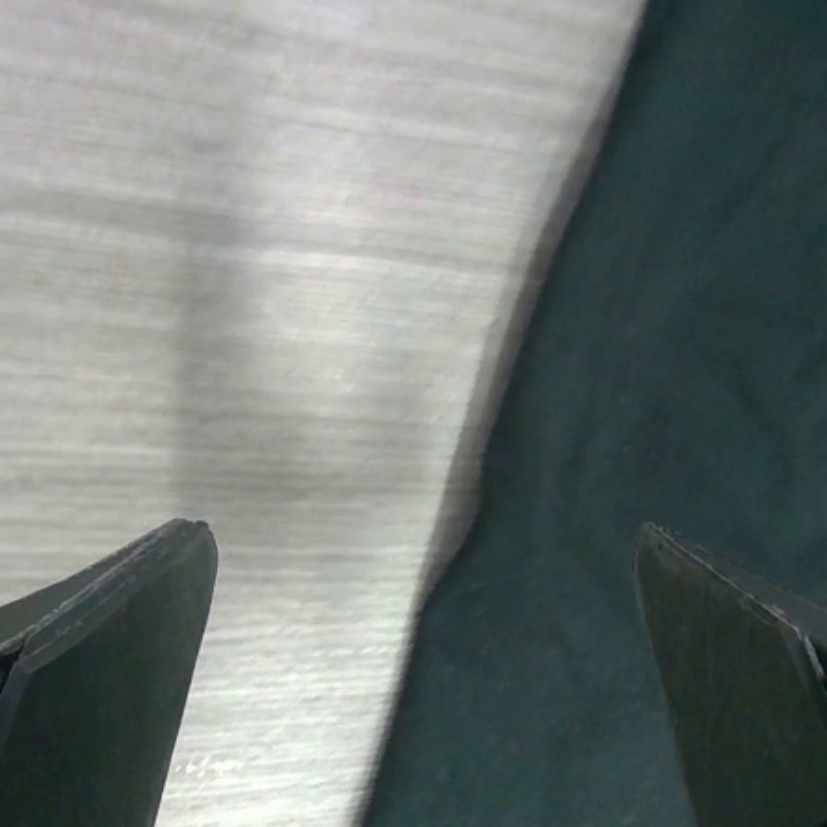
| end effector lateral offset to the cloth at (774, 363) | right by 0.107 meters |
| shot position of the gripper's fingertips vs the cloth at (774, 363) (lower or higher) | lower |
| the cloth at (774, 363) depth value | 0.224 meters |
